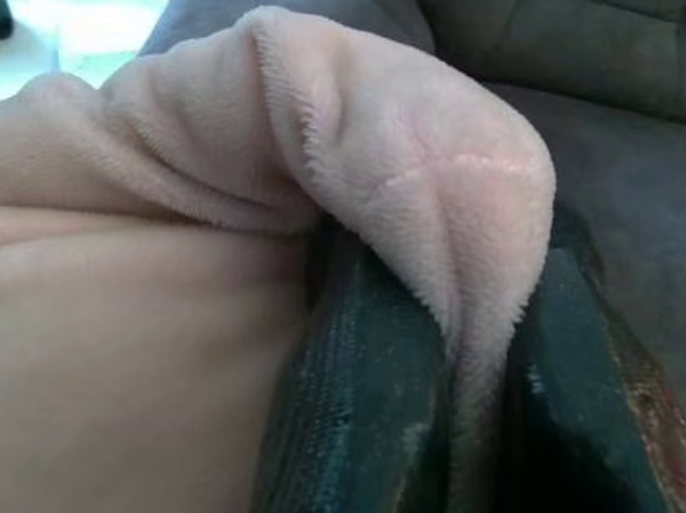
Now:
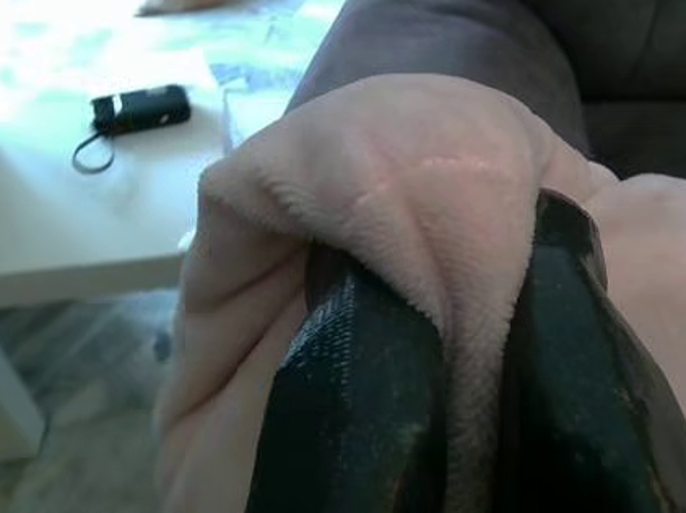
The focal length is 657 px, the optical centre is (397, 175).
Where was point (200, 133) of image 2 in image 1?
[24, 56]
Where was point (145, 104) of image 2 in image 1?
out of view
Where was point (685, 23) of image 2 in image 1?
[541, 15]
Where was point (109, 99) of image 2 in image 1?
out of view
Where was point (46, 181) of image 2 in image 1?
out of view
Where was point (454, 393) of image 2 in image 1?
on the gripper
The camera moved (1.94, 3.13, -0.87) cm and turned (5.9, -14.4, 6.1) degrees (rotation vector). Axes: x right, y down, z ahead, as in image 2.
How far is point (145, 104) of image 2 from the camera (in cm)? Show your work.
Match in image 1: out of view, so can't triangulate
Depth ≈ 84.6 cm
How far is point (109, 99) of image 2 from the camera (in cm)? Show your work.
Match in image 1: out of view, so can't triangulate
Depth ≈ 85.4 cm
